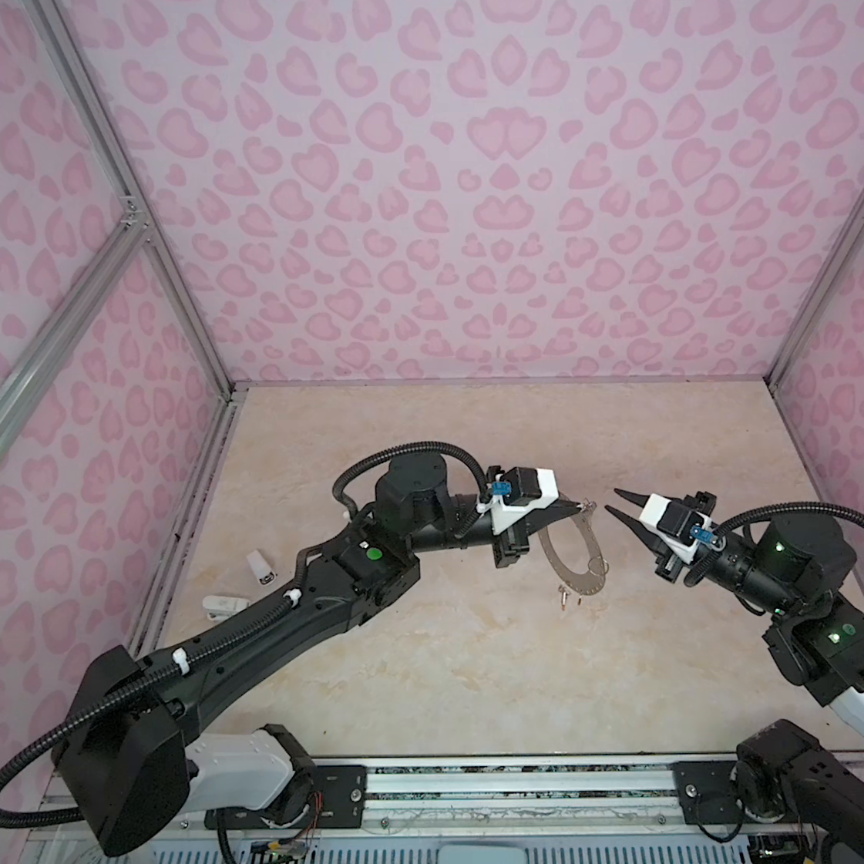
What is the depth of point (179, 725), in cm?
40.6
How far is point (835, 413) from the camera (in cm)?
109.1
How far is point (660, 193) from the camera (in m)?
0.960
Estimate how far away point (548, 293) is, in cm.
110.8
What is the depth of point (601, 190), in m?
0.955
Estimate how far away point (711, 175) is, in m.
0.935
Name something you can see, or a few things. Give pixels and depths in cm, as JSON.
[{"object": "aluminium front base rail", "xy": [579, 796], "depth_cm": 76.3}]
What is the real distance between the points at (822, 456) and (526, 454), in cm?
58.5
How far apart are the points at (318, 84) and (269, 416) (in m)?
0.623
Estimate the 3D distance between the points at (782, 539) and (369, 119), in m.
0.799
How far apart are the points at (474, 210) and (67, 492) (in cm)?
75.5
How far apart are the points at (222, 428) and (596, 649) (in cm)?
84.9
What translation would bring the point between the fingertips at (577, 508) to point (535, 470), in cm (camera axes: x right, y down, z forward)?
-5.9, -4.9, -9.6
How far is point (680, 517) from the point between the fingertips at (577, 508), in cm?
14.4
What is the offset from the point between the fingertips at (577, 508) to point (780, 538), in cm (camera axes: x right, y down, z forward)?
15.6, 0.9, -13.7
